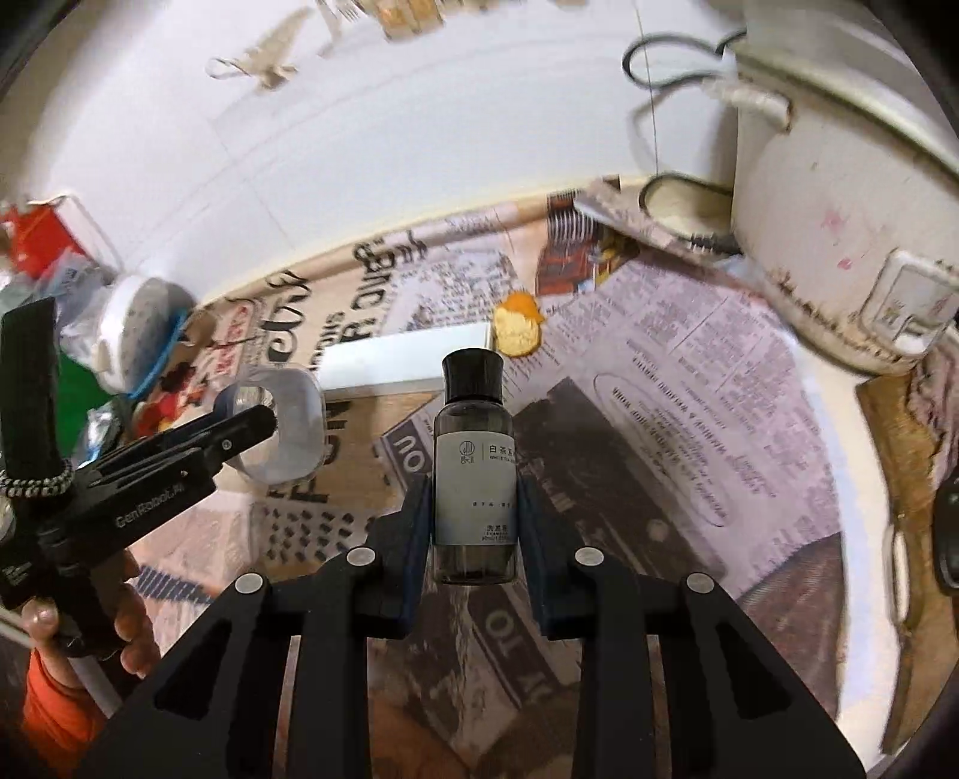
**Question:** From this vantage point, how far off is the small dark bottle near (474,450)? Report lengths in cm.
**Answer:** 11.2cm.

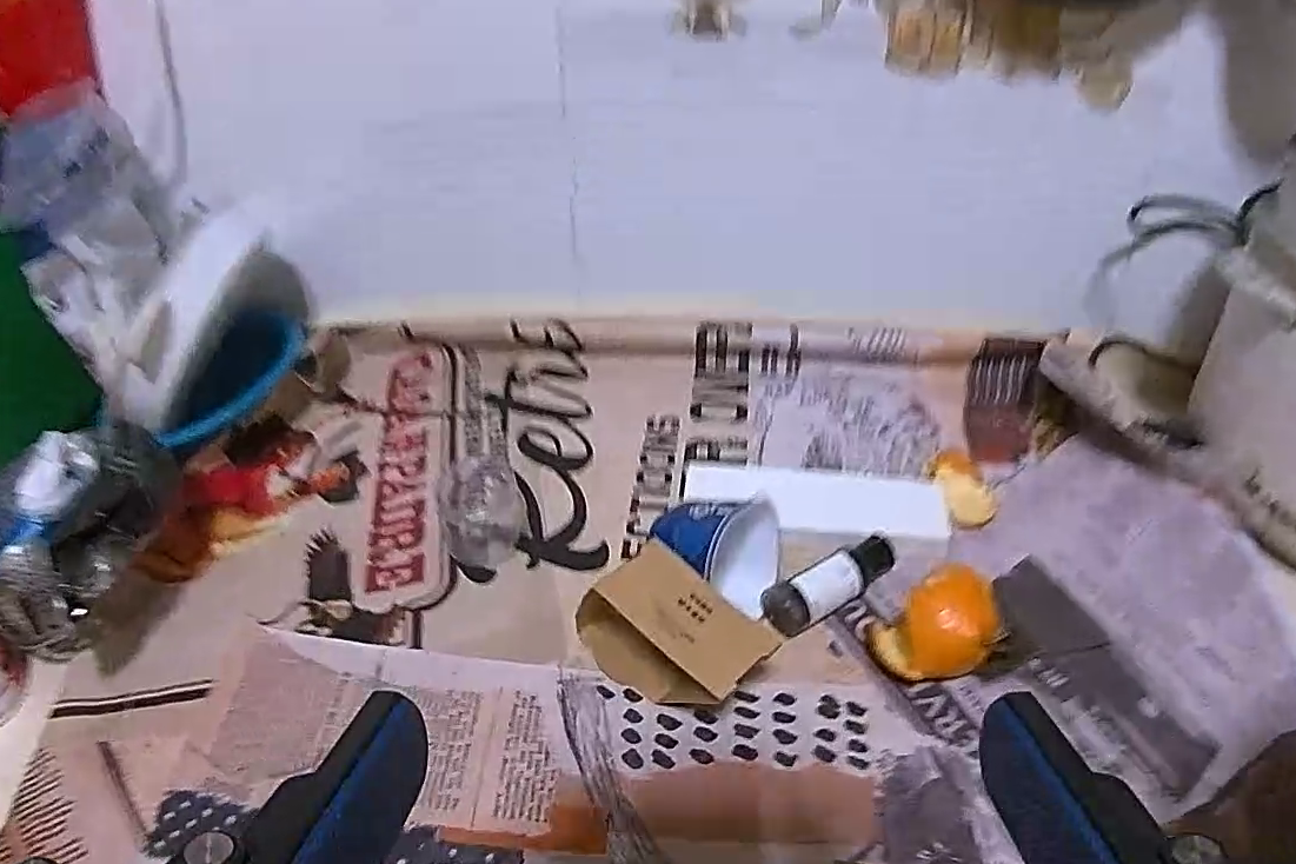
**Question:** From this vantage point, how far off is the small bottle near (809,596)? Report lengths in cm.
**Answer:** 36.6cm.

